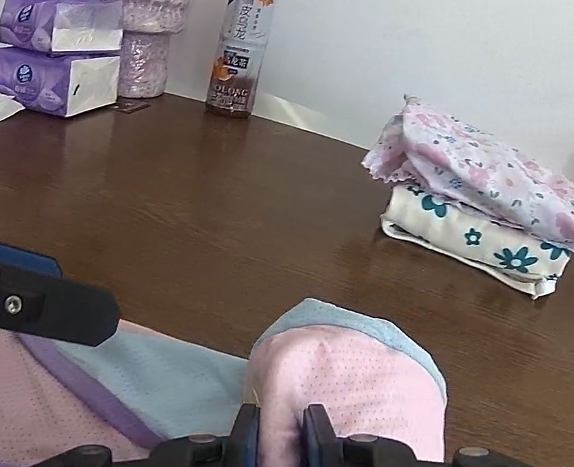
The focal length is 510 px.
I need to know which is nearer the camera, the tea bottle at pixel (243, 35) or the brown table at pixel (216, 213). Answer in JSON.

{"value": "brown table"}

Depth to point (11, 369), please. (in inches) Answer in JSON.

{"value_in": 8.1}

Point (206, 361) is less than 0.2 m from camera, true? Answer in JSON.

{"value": false}

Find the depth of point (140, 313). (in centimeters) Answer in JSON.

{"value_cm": 27.0}

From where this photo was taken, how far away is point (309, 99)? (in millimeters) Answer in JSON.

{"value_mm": 692}

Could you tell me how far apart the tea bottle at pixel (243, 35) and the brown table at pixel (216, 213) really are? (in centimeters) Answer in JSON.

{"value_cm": 32.1}

